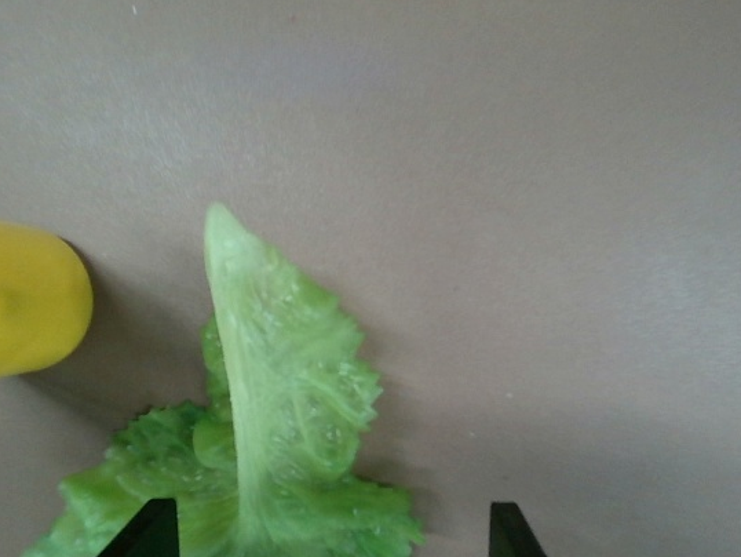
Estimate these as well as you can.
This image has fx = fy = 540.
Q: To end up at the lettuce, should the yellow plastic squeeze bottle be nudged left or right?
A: Right.
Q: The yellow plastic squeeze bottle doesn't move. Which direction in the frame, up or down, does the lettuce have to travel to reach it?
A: Up.
